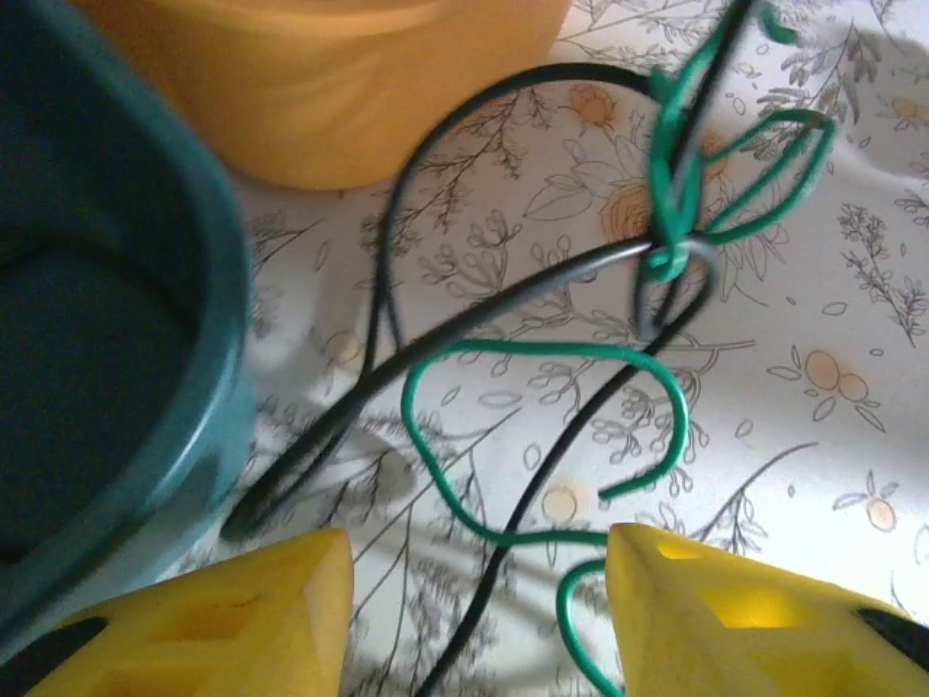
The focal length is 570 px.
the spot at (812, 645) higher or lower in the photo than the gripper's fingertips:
lower
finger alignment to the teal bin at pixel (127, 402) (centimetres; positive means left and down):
(8.4, -0.2)
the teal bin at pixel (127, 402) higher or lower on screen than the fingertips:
higher
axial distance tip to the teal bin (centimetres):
4.5
